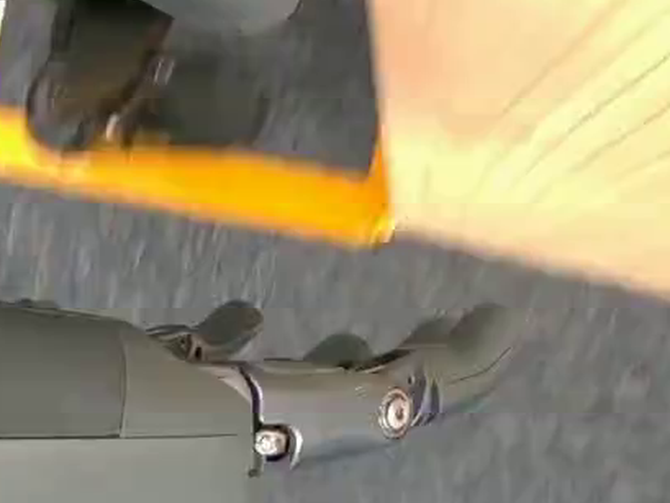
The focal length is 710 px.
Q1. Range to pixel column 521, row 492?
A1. approx. 61.8 cm

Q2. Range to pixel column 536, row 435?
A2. approx. 61.7 cm

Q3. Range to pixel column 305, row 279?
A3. approx. 62.9 cm

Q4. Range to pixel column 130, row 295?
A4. approx. 64.0 cm

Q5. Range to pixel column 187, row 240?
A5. approx. 63.7 cm

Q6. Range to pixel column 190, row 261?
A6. approx. 63.7 cm

